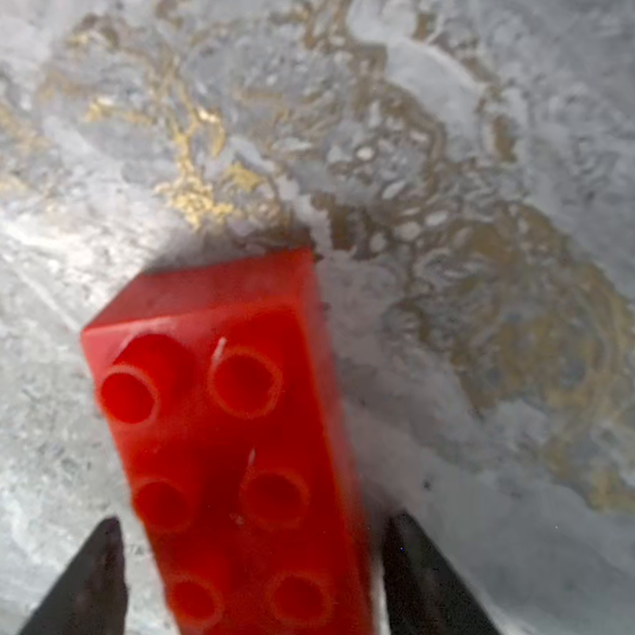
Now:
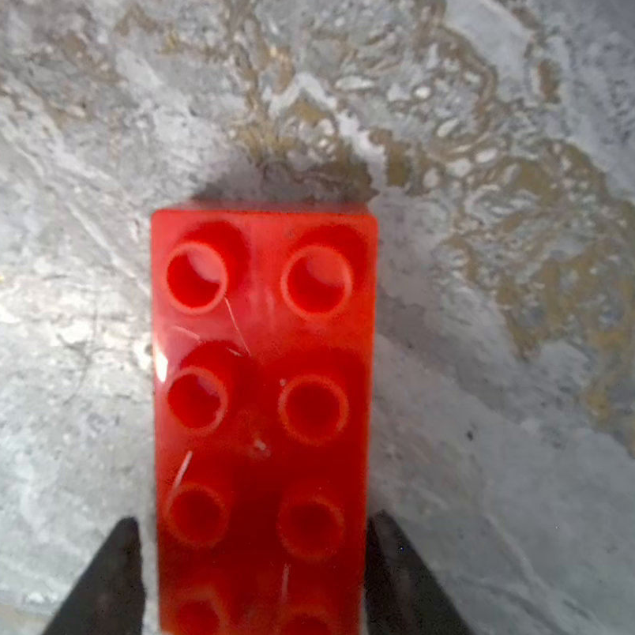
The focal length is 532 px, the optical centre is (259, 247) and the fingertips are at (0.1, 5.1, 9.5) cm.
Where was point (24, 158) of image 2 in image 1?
out of view
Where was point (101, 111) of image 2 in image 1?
[35, 179]
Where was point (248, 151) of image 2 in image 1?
[187, 217]
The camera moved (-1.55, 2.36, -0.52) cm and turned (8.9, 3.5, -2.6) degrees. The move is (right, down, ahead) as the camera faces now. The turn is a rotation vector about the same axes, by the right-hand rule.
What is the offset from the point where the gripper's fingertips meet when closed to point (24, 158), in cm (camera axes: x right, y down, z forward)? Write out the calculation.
Match in image 1: out of view, so can't triangulate
Depth ≈ 9.6 cm
Right of the camera = (x − centre x) × depth / focal length = (24 − 259) × 9.6 / 532 = -4.2 cm
Down from the camera = (y − centre y) × depth / focal length = (158 − 247) × 9.6 / 532 = -1.6 cm
Offset = (right, down, depth) − fingertips = (-4.2, -1.6, 9.6) − (0.1, 5.1, 9.5) = (-4.3, -6.7, 0.1) cm
Between the fingers? no
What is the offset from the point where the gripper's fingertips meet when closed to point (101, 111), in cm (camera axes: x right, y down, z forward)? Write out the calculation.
Match in image 1: (35, 179)
Lens distortion: small
Corrected for the turn = (35, 179) rotated by (-8.9, -3.5, 2.6) degrees = (-1, 250)
Disparity in y = 250 − 111 = 139 px
Pixels from centre = 250 − 247 = 3 px
Depth = (focal length × move down − pixels from centre × move ahead) / disparity = (532 × 2.36 − 3 × (-0.52)) / 139 = (1255.52 − (-1.56)) / 139 = 1257.08 / 139 = 9.0 cm
Right of the camera = (x − centre x) × depth / focal length = (101 − 259) × 9.0 / 532 = -2.7 cm
Down from the camera = (y − centre y) × depth / focal length = (111 − 247) × 9.0 / 532 = -2.3 cm
Offset = (right, down, depth) − fingertips = (-2.7, -2.3, 9.0) − (0.1, 5.1, 9.5) = (-2.8, -7.4, -0.5) cm
Between the fingers? no
